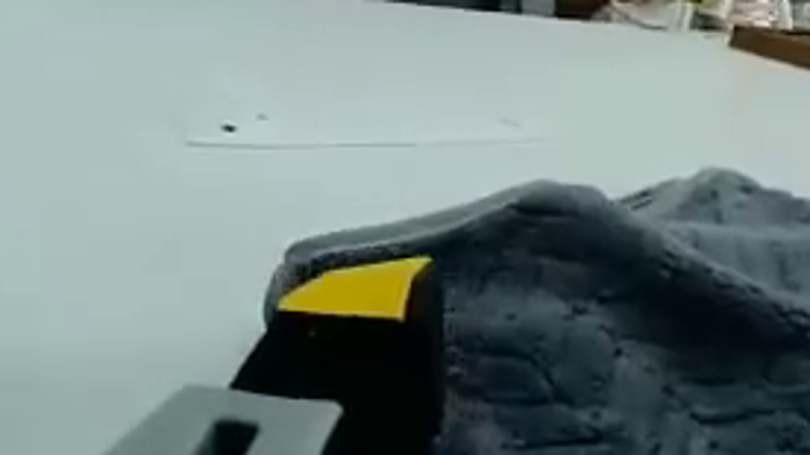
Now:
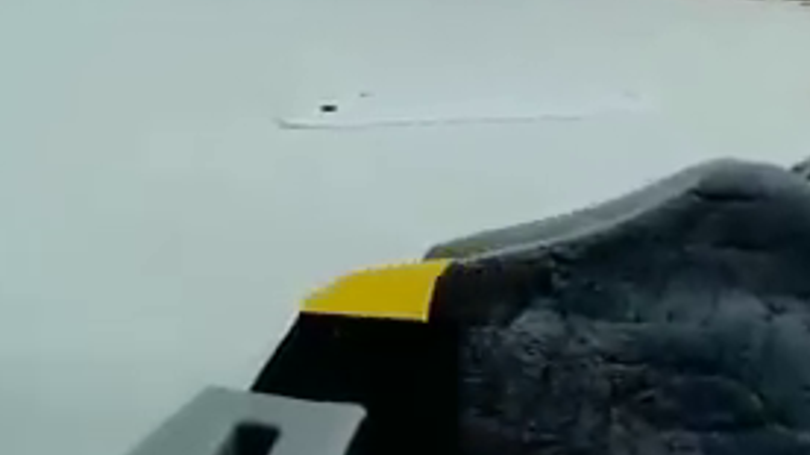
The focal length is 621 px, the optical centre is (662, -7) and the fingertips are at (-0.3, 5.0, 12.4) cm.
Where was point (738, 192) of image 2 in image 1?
[551, 208]
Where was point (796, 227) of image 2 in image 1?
[604, 242]
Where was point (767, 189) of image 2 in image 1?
[578, 207]
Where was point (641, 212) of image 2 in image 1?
[466, 222]
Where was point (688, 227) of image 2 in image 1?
[507, 236]
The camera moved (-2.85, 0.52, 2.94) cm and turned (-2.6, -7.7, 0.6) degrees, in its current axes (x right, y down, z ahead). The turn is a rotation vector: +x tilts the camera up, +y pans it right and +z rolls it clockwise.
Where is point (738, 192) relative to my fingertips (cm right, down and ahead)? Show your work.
Match in image 1: (551, 208)
Lens distortion: too large to triangulate
Depth by eye ≈ 16.8 cm
Right of the camera ≈ 2.1 cm
Down from the camera ≈ 5.6 cm
Offset = (right, down, depth) - fingertips = (2.1, 5.6, 16.8) - (-0.3, 5.0, 12.4) = (2.4, 0.6, 4.4) cm
If I closed now, would that point be between the fingertips? no
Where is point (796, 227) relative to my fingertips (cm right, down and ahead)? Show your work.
Match in image 1: (604, 242)
Lens distortion: too large to triangulate
Depth by eye ≈ 15.9 cm
Right of the camera ≈ 3.7 cm
Down from the camera ≈ 6.4 cm
Offset = (right, down, depth) - fingertips = (3.7, 6.4, 15.9) - (-0.3, 5.0, 12.4) = (4.0, 1.4, 3.5) cm
If I closed now, would that point be between the fingertips? no
